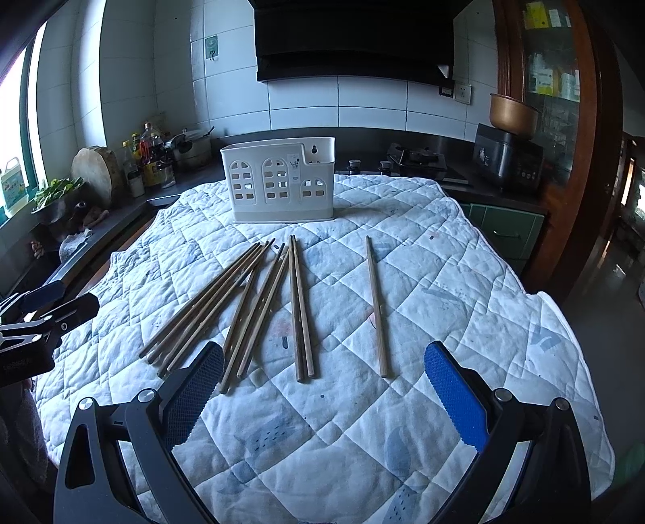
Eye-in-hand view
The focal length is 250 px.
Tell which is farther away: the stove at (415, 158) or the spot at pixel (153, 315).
Seen from the camera, of the stove at (415, 158) and the spot at pixel (153, 315) the further one is the stove at (415, 158).
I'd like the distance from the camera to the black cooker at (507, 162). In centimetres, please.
In camera coordinates, the black cooker at (507, 162) has a depth of 64.2 centimeters.
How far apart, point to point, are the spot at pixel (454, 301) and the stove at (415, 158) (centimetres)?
As the crow flies, the spot at pixel (454, 301) to the stove at (415, 158) is 75.3 centimeters.
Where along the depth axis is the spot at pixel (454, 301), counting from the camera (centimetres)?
Measured from the camera, the spot at pixel (454, 301) is 26.7 centimeters away.
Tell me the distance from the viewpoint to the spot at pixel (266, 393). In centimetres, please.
The z-distance from the camera to the spot at pixel (266, 393) is 19.0 centimeters.
